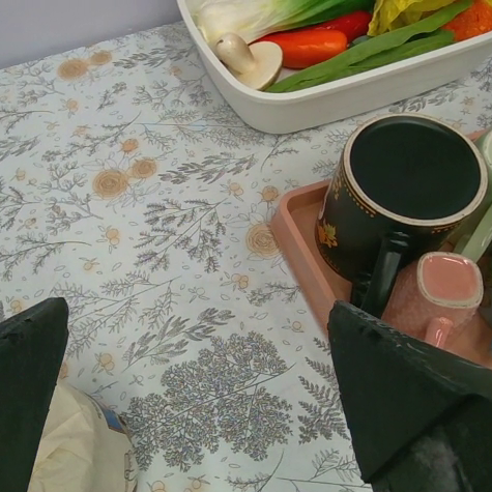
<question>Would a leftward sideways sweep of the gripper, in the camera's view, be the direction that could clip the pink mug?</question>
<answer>no</answer>
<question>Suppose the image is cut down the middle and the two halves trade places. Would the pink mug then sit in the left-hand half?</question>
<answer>yes</answer>
